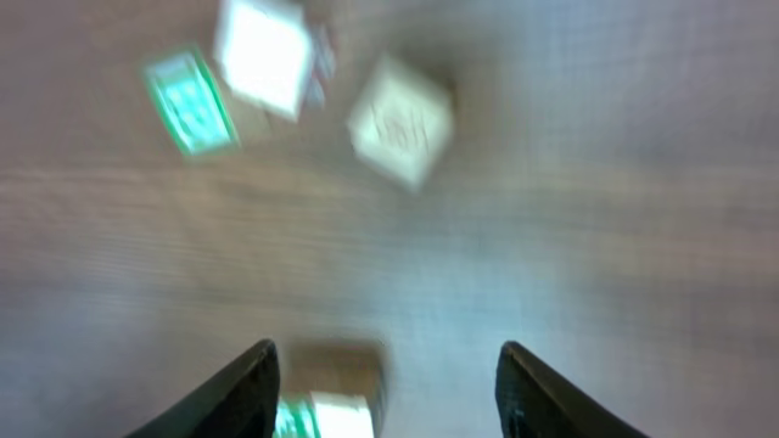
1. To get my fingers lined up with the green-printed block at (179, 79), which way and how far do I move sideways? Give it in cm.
left: 8.3 cm
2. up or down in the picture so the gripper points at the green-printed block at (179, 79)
up
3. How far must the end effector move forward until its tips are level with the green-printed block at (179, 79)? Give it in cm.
approximately 9.2 cm
